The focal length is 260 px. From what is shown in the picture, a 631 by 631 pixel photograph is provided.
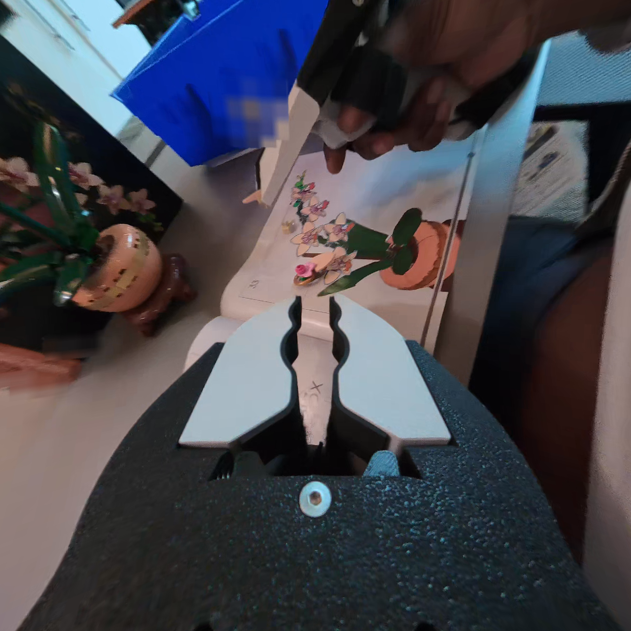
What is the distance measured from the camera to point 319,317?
186mm

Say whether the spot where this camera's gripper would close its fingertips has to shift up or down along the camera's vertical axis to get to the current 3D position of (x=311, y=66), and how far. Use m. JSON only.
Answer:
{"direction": "up", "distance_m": 0.101}

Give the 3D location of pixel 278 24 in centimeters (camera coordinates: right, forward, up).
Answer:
(-3.1, 21.9, 24.1)

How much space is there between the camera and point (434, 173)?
0.199 meters

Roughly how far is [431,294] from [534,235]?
0.171 m

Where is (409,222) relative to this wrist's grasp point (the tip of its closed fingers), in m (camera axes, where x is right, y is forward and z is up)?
(0.068, 0.046, 0.058)

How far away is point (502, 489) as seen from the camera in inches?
2.13

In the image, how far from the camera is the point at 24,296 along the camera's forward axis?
0.838 ft

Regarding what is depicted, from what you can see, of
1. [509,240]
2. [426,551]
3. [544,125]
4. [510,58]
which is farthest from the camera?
[544,125]

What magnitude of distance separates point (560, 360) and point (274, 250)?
209mm

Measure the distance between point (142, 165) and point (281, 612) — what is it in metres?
0.406

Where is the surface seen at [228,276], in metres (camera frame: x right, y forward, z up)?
(-0.084, 0.256, 0.038)

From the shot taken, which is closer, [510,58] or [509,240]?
[510,58]

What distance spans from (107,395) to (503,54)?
1.290 feet

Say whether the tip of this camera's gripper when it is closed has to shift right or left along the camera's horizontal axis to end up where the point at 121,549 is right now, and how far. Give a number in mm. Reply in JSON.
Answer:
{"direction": "left", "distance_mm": 32}

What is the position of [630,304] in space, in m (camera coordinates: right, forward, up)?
(0.129, 0.109, 0.004)

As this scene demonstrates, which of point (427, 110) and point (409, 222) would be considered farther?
point (409, 222)

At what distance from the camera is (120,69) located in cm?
350.4

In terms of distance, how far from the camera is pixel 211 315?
0.800ft

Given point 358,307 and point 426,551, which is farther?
point 358,307

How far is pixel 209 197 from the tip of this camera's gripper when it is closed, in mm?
277

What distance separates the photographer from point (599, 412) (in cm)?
10.7

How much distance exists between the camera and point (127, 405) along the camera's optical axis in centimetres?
24.2

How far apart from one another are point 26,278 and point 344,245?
24.5 centimetres

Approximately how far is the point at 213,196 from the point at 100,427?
0.921ft

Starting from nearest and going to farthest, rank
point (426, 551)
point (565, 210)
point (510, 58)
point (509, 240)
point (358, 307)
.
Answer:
point (426, 551)
point (358, 307)
point (510, 58)
point (509, 240)
point (565, 210)

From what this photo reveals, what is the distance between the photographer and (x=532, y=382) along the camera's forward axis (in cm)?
13.3
